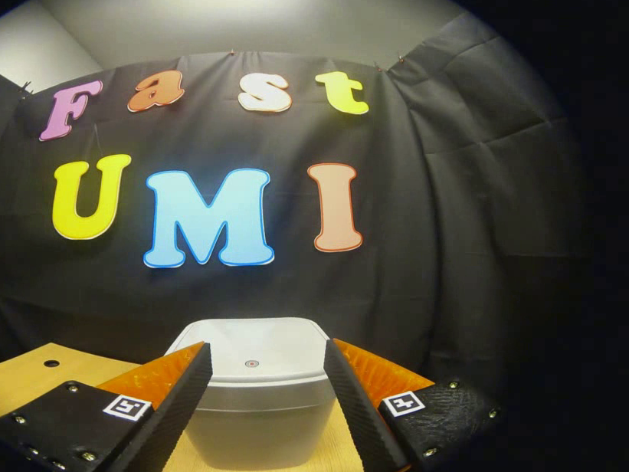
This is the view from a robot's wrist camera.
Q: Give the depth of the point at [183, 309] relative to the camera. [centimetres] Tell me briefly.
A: Roughly 56 centimeters from the viewpoint.
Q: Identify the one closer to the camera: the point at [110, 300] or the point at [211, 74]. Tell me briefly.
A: It's the point at [110, 300].
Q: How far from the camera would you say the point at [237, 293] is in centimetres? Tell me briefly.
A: The depth is 62 centimeters.
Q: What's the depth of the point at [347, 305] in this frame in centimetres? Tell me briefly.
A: The point at [347, 305] sits about 71 centimeters away.
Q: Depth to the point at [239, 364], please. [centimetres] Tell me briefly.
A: Close to 21 centimeters.
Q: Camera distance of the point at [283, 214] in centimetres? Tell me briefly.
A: It's 68 centimeters away.
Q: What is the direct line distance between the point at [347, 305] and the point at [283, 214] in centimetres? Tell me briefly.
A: Estimated: 36 centimeters.
